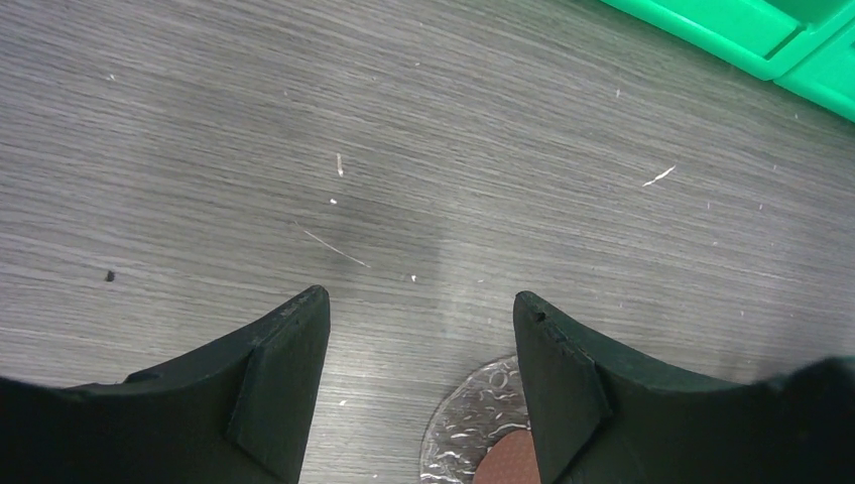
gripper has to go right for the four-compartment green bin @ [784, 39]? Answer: Yes.
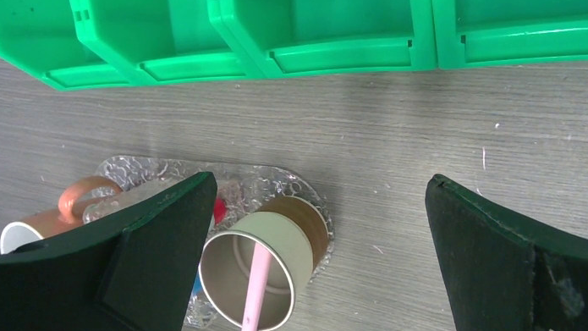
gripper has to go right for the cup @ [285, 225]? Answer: No.
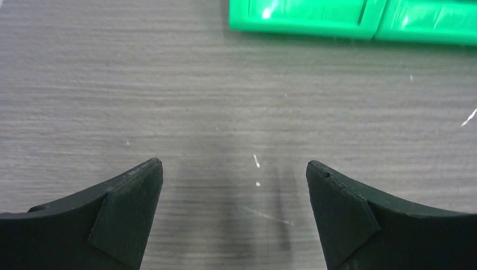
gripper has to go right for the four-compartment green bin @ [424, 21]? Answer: Yes.
